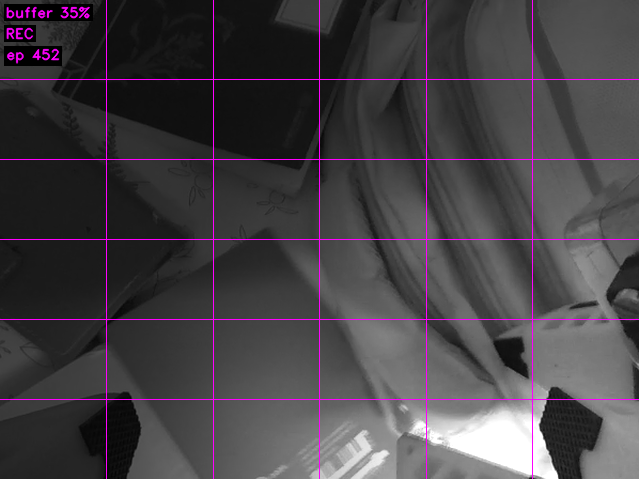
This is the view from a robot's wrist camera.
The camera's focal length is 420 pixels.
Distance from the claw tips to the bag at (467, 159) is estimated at 145 mm.
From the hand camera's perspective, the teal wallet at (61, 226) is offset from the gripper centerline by 5 mm up.
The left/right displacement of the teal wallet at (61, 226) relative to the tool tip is 122 mm to the left.
